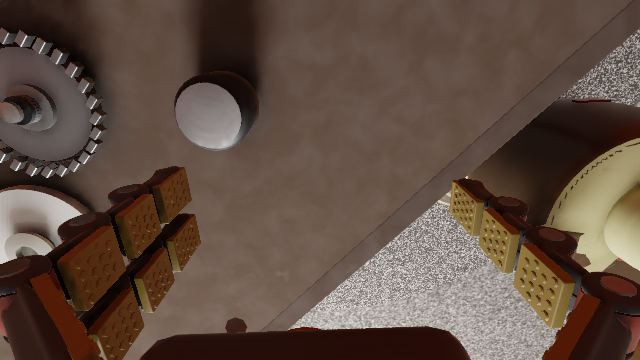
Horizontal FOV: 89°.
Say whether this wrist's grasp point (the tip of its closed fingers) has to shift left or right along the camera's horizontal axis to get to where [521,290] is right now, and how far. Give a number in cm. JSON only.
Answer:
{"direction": "right", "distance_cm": 6.8}

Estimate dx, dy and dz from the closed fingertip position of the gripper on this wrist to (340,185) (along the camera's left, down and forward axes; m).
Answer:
(-0.031, -0.002, 0.330)

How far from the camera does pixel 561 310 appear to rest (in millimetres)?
95

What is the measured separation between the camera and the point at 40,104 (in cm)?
42.1

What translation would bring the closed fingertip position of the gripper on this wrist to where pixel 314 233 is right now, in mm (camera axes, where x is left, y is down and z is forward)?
(10, 77, 362)

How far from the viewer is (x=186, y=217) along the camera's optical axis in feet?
0.540

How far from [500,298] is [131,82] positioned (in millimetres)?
1747

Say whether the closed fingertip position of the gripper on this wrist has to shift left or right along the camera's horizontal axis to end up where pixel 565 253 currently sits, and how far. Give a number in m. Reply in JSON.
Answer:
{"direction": "right", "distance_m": 0.078}

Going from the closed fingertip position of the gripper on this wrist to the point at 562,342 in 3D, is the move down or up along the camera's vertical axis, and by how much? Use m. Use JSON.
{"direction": "down", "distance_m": 0.026}

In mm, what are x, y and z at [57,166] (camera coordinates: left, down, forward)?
(373, -19, 461)

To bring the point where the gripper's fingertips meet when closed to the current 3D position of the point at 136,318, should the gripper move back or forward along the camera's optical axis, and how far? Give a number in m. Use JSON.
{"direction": "back", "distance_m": 0.050}

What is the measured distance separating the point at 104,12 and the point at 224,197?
28.6 cm

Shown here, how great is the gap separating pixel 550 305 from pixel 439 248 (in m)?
1.470

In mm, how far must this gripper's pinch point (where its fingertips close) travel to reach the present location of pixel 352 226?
367

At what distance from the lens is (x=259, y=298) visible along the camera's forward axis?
1.911 ft

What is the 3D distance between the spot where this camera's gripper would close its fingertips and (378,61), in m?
0.321

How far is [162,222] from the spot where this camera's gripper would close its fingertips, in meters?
0.075

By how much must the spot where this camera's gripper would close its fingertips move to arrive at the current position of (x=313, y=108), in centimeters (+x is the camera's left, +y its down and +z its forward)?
(1.0, -11.1, 28.6)

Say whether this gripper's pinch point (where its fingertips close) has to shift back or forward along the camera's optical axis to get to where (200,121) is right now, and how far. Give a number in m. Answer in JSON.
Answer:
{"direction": "forward", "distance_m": 0.206}

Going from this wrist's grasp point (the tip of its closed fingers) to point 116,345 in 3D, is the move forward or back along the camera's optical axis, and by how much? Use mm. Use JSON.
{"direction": "back", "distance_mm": 62}
